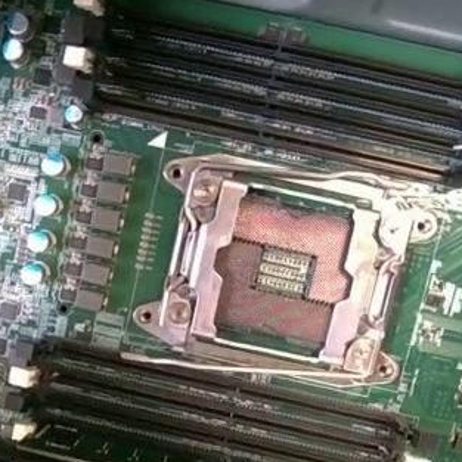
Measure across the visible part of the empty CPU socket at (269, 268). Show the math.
Physical size ≈ 8.1 cm
Edge pixels: (175, 249), (392, 293)
Apparent size = √((392 - 175)² + (293 - 249)²) = 221 px
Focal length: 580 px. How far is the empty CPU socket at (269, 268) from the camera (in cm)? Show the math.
Depth = focal length × physical size / apparent size = 580 × 8.1 / 221 = 21.3 cm
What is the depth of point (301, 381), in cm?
22.2
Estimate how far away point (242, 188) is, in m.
0.208
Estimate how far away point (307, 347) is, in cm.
21.9
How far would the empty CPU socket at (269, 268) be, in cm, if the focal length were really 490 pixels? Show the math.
Depth = focal length × physical size / apparent size = 490 × 8.1 / 221 = 18.0 cm
